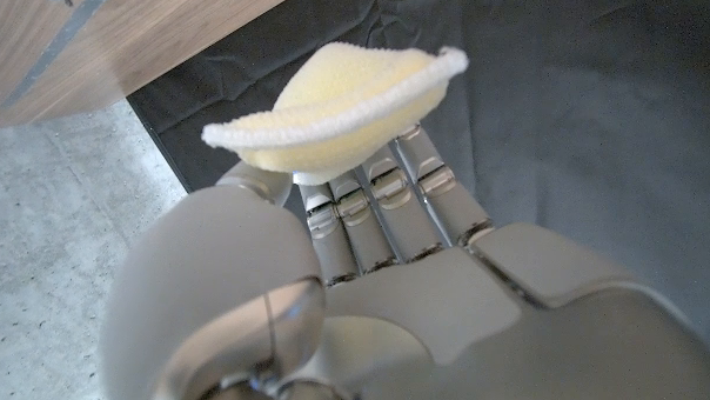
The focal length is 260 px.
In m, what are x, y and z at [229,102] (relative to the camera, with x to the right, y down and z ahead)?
(-0.293, -0.208, 0.608)

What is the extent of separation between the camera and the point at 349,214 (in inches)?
4.22

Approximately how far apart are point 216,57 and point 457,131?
0.518 m

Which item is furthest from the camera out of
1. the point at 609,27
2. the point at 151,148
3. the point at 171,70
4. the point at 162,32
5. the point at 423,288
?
the point at 151,148

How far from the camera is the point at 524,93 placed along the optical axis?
1.241 ft

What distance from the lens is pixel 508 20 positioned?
1.162 ft

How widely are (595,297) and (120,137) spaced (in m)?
1.026

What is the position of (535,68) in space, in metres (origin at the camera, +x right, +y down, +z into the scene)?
(0.243, -0.162, 0.363)

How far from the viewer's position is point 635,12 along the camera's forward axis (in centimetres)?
31.0

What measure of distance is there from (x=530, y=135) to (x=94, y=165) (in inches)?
39.87

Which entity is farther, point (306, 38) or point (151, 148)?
point (151, 148)

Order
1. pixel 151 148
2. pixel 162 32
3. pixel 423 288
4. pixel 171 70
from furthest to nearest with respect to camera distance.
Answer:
pixel 151 148, pixel 171 70, pixel 162 32, pixel 423 288

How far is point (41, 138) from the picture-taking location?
2.030 feet

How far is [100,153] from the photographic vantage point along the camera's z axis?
2.318 ft

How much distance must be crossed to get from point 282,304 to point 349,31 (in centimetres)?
47.4

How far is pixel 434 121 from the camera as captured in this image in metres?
0.441

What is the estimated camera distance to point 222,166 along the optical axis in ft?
2.357

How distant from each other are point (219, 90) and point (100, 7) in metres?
0.329

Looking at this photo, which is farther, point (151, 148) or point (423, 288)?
point (151, 148)

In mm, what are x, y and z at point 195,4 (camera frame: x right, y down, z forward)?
(-213, -240, 349)

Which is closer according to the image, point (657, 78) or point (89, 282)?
point (657, 78)

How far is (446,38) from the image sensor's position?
387mm

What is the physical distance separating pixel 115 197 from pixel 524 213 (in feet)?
3.289
